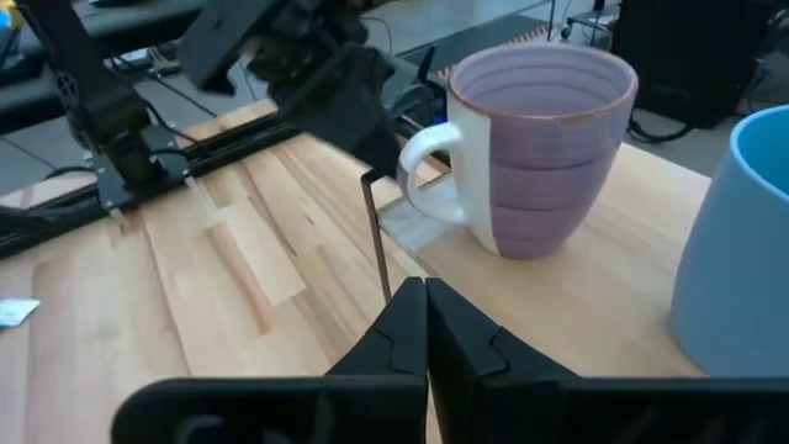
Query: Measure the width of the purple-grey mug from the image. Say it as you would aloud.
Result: nine centimetres
